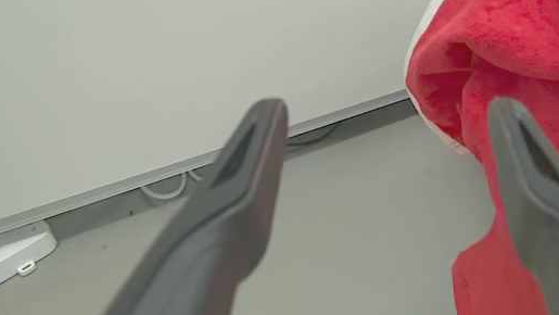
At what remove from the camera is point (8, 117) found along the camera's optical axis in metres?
0.665

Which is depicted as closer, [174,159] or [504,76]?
[504,76]

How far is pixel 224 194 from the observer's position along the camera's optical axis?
8.8 cm

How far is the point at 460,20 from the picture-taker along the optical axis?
20.3 centimetres

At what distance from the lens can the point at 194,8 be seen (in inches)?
25.84

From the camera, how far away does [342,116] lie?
0.842 meters

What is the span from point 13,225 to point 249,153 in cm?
73.0

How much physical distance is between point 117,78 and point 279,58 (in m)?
0.201

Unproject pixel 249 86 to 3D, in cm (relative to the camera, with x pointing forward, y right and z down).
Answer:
(74.8, -4.1, -9.8)

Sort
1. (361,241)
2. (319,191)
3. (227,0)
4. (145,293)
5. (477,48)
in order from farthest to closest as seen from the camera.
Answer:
(319,191)
(361,241)
(227,0)
(477,48)
(145,293)

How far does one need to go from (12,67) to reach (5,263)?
10.53 inches

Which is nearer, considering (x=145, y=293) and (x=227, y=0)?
(x=145, y=293)

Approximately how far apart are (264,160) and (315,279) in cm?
62.7

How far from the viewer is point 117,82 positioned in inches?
26.83

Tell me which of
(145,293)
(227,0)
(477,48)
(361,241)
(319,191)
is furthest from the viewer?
(319,191)

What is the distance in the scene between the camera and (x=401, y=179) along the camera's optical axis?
0.814 m

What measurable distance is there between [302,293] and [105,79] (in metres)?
0.346

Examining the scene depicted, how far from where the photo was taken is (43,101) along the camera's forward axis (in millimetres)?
666

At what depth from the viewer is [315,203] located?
0.804m

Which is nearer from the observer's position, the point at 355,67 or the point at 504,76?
the point at 504,76

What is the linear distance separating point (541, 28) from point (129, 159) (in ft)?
2.114

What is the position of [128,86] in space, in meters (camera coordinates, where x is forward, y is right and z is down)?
(0.690, -0.179, -0.088)

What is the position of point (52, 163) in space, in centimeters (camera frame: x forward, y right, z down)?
(71.7, -26.7, 0.3)
